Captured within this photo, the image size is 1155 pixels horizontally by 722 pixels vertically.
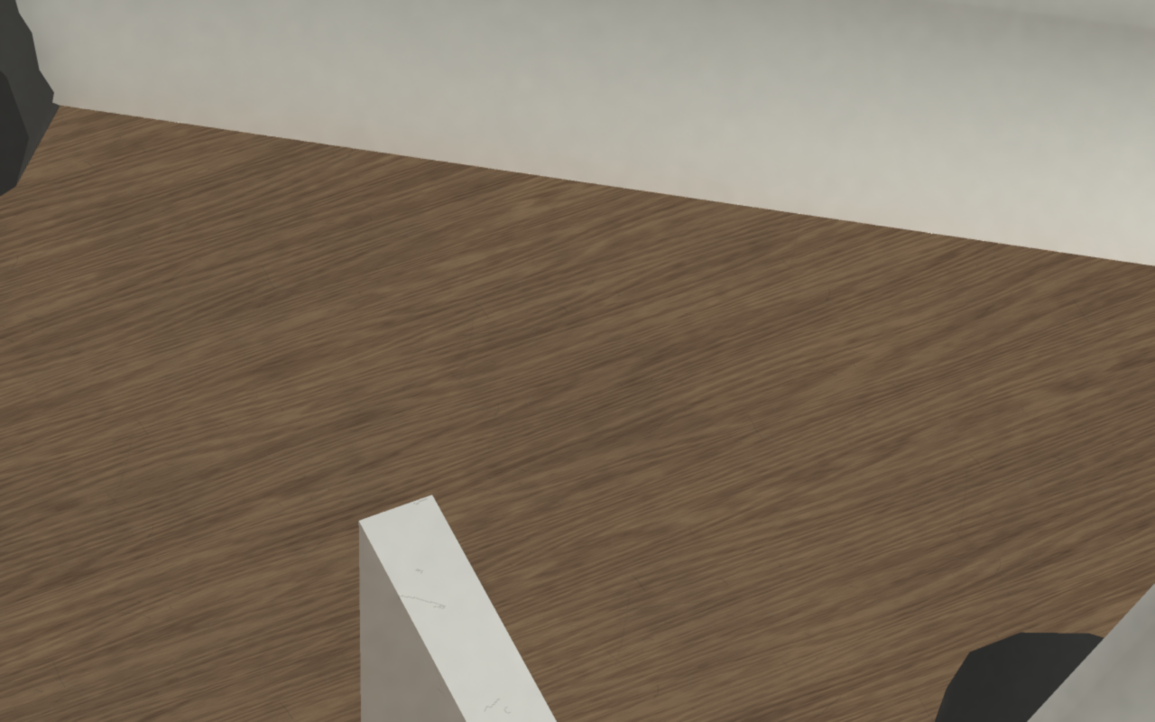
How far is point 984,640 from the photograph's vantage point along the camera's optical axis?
2.299m

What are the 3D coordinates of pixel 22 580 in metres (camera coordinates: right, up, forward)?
(-0.265, -0.105, 2.304)

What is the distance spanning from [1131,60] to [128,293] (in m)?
1.464

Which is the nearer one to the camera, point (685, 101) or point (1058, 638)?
point (685, 101)

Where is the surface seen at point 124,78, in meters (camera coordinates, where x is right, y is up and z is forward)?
(-0.102, 0.064, 1.086)

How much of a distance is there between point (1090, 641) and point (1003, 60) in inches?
11.07

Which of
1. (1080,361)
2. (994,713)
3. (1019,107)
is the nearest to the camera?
(1019,107)

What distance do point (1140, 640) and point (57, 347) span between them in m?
1.313

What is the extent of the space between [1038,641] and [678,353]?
3.794 ft

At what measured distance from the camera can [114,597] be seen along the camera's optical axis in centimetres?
229.9

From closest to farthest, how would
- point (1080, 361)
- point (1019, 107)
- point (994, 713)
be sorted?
point (1019, 107) < point (994, 713) < point (1080, 361)

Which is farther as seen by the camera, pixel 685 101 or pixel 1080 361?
pixel 1080 361

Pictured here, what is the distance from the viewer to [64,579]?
230.5cm

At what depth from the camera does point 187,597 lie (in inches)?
90.58

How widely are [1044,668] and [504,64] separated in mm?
281

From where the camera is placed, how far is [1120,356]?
2408mm

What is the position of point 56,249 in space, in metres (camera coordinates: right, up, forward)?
(-0.263, 0.056, 2.430)

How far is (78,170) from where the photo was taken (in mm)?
2463

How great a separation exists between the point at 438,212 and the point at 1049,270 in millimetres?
311

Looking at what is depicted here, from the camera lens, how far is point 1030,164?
1001mm

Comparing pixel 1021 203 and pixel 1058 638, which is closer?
pixel 1021 203

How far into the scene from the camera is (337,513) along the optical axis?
7.656 feet

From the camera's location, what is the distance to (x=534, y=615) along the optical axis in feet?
7.546
